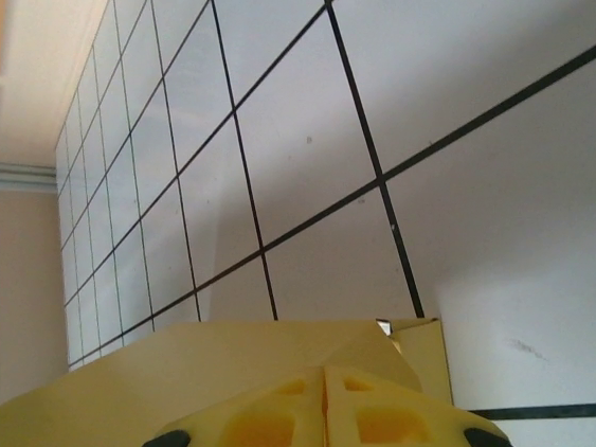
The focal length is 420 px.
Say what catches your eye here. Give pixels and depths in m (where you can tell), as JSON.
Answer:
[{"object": "paper box", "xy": [166, 382]}, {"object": "worktop", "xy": [484, 133], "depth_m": 0.148}]

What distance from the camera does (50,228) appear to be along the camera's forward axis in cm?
84.2

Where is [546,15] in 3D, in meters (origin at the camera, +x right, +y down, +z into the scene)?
(0.080, -0.067, 0.132)

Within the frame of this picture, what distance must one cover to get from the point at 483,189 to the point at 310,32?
0.133 meters

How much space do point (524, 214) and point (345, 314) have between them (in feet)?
0.313

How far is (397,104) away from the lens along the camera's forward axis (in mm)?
179

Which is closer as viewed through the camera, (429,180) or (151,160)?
(429,180)

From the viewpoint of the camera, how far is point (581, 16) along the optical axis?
4.90 inches

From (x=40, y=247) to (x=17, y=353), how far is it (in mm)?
199

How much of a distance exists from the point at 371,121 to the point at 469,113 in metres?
0.049

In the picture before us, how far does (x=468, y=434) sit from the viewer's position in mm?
60

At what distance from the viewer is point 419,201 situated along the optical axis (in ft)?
0.554

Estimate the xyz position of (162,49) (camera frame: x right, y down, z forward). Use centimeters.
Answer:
(-12.4, -16.0, 39.0)

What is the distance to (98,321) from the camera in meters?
0.554

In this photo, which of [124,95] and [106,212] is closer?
[124,95]

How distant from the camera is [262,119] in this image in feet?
0.854

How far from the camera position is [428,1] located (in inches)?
6.60

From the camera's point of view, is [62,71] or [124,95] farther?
[62,71]
